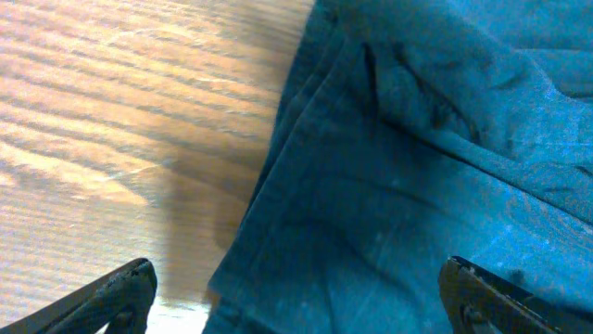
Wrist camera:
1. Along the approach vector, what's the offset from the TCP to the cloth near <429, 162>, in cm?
About 8.1 cm, forward only.
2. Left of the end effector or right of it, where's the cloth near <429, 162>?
Confirmed: right.
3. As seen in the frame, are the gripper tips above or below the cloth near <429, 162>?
In the frame, the gripper tips are below the cloth near <429, 162>.
